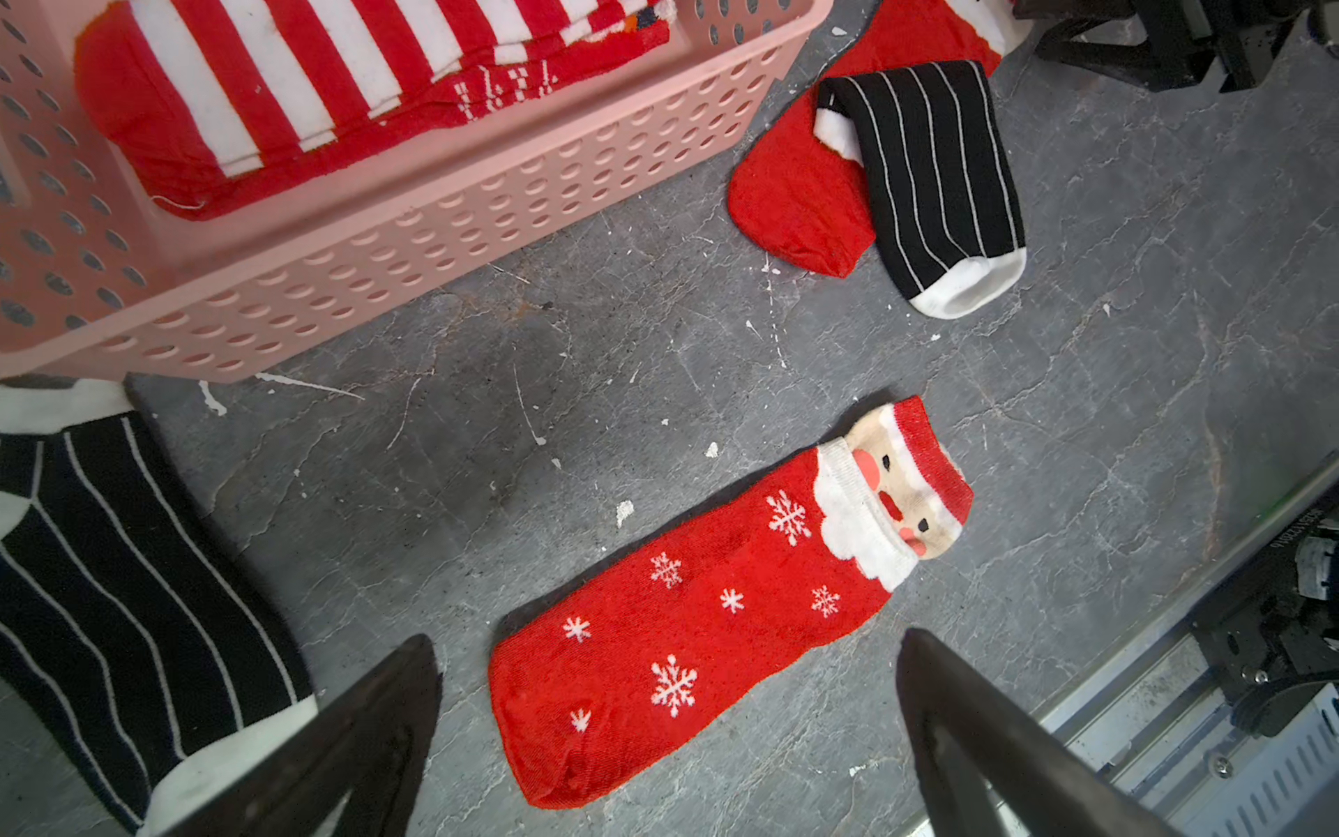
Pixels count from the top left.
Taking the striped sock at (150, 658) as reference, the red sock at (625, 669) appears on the right side in the photo.
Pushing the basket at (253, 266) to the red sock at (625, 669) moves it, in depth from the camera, farther
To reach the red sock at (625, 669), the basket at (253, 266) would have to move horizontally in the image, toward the right.
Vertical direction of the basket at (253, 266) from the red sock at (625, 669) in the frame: up
